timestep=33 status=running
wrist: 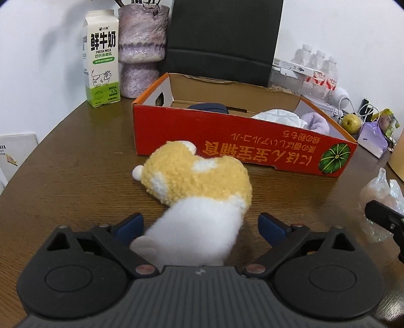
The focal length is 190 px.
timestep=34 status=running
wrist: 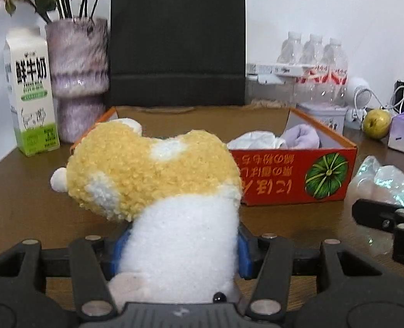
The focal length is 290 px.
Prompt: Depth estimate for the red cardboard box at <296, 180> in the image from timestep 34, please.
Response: Around 0.312 m.

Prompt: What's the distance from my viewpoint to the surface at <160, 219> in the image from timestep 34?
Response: Around 0.117 m.

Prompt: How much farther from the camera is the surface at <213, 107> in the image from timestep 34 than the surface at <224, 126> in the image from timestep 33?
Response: 0.293 m.

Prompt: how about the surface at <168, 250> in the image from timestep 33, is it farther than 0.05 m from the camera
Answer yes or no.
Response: Yes.

